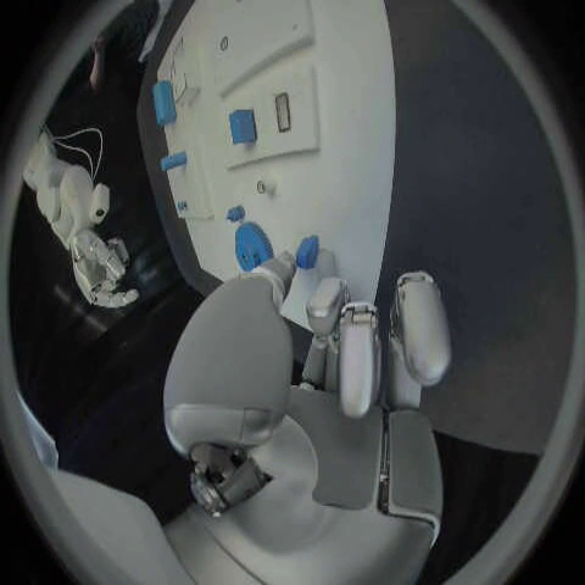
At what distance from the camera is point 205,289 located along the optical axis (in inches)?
17.89

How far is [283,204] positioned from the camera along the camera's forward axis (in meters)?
0.149

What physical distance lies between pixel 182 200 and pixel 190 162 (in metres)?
0.090

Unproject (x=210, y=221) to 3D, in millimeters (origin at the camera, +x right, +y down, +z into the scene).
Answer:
(-142, -96, 248)

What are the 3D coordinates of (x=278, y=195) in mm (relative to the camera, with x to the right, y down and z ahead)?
(-16, -74, 147)

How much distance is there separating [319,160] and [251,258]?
0.117 meters

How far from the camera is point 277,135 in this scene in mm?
109

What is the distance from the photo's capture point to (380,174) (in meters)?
0.092

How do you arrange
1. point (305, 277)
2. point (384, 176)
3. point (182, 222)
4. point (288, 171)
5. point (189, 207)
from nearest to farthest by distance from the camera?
point (384, 176), point (288, 171), point (305, 277), point (189, 207), point (182, 222)

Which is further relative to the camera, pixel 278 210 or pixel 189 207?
pixel 189 207

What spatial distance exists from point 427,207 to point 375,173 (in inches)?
1.54

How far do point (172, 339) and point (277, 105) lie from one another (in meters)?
1.068

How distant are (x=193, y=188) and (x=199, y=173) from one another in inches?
1.32

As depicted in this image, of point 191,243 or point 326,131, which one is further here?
point 191,243

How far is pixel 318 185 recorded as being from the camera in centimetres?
12.1

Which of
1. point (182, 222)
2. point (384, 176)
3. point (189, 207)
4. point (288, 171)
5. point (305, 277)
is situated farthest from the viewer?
point (182, 222)

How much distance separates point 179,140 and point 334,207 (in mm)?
276

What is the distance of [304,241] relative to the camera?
139mm

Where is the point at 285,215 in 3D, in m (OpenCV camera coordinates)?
(-0.009, -0.060, 0.154)

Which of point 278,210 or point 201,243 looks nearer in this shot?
point 278,210

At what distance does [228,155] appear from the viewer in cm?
14.8

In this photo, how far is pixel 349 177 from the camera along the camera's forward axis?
104 millimetres

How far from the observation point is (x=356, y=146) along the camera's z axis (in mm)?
90
